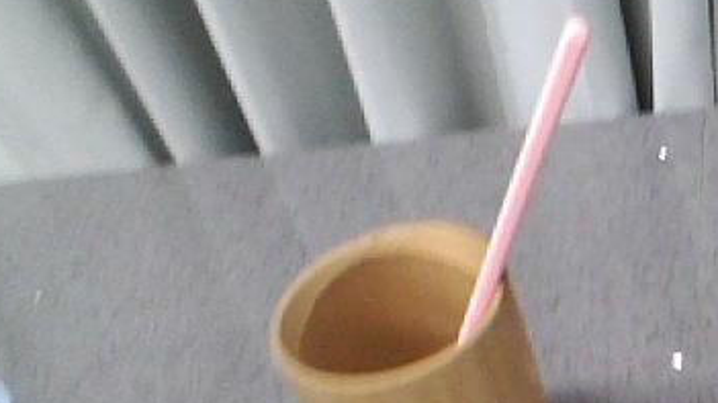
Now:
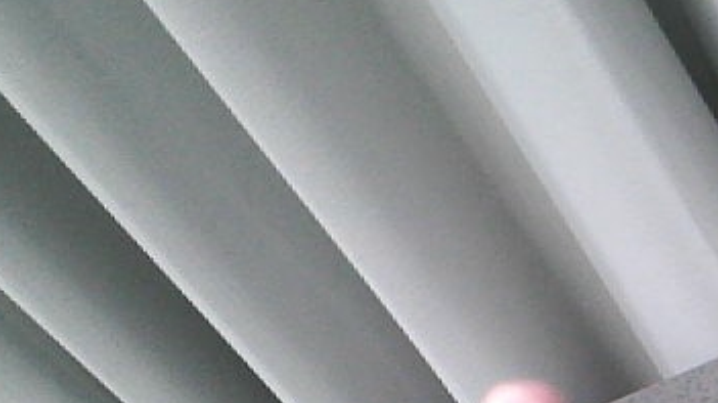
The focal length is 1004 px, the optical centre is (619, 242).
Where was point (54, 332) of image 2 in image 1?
out of view
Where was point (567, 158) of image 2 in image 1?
out of view
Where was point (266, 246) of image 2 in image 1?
out of view
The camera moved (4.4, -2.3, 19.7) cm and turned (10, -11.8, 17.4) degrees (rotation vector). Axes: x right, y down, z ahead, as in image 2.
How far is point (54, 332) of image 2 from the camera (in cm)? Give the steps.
Match in image 1: out of view, so can't triangulate
Depth ≈ 49.5 cm
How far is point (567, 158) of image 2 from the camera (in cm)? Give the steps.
Match in image 1: out of view, so can't triangulate
Depth ≈ 44.8 cm
